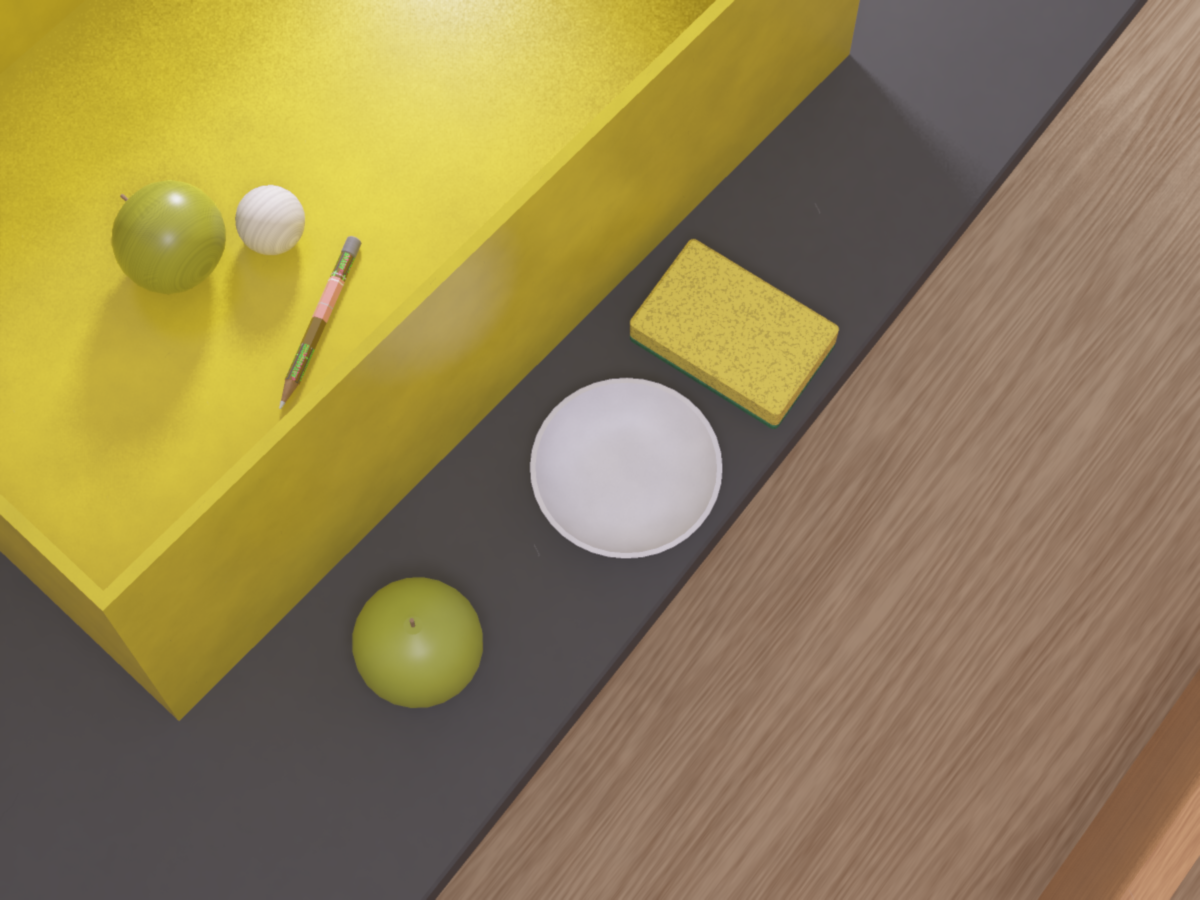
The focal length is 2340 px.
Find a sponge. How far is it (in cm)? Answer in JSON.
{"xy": [733, 333], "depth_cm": 141.7}
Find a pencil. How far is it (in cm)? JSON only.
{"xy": [320, 317], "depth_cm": 143.8}
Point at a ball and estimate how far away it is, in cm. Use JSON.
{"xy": [270, 220], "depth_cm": 142.7}
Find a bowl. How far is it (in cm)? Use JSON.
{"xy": [626, 468], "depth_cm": 141.1}
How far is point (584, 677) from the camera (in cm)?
136.9
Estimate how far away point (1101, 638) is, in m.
2.163
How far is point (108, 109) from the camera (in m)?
1.500
